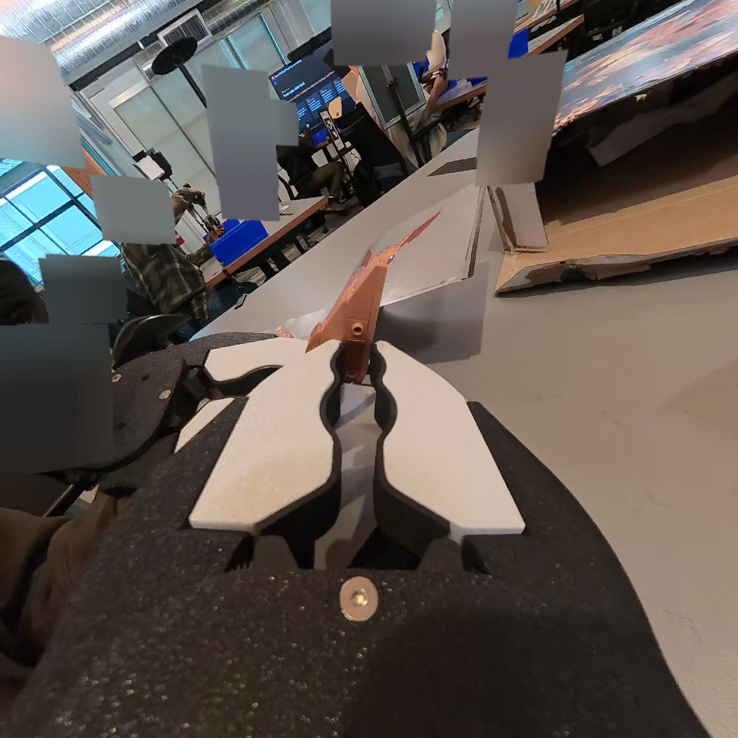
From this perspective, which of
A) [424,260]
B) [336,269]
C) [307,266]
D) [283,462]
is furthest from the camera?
[307,266]

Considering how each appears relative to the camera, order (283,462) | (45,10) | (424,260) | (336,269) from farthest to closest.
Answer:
(45,10) → (336,269) → (424,260) → (283,462)

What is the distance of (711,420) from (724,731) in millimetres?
106

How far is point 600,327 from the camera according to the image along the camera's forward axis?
0.210 metres

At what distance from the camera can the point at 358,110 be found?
197.5 cm

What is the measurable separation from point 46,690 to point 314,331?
12.0 cm

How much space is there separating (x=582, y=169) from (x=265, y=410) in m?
0.430

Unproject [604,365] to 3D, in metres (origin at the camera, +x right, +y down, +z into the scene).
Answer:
(0.131, -0.002, 0.190)

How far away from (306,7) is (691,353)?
7.178 m

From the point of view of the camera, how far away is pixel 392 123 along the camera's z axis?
1763mm

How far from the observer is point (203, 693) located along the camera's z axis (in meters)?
0.041

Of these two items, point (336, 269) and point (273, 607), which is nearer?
point (273, 607)

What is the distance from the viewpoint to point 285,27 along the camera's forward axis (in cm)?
488.1

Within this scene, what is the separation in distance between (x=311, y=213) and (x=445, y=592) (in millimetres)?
1882

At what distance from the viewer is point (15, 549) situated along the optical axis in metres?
0.256

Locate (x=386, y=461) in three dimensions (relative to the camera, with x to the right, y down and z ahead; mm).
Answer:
(4, 21, 77)

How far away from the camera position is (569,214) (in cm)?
31.0

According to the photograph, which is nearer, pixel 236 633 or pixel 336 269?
pixel 236 633

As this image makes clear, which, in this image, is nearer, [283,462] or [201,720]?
[201,720]

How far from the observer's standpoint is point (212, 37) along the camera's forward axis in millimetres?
4705

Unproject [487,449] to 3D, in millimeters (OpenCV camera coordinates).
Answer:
(28, 19, 82)

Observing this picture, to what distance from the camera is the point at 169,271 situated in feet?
5.668

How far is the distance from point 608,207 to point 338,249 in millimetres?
407
